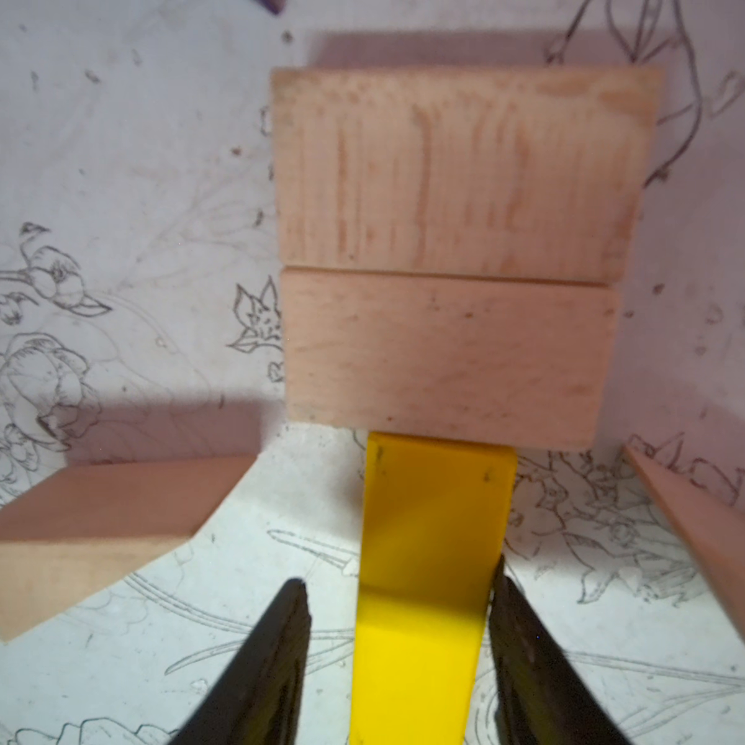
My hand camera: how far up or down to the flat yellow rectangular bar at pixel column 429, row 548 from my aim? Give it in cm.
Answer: 1.5 cm up in the wrist view.
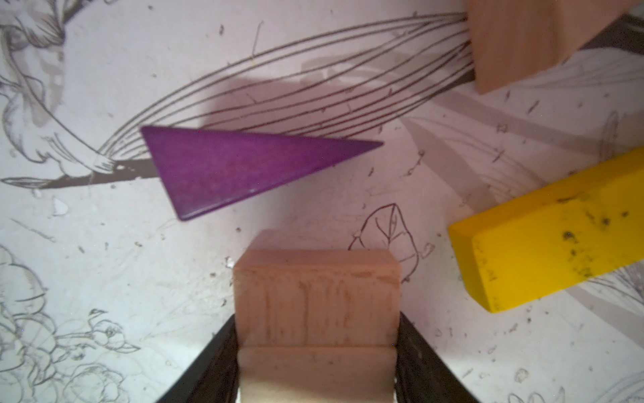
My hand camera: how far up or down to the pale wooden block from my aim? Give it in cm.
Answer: 2.3 cm up in the wrist view.
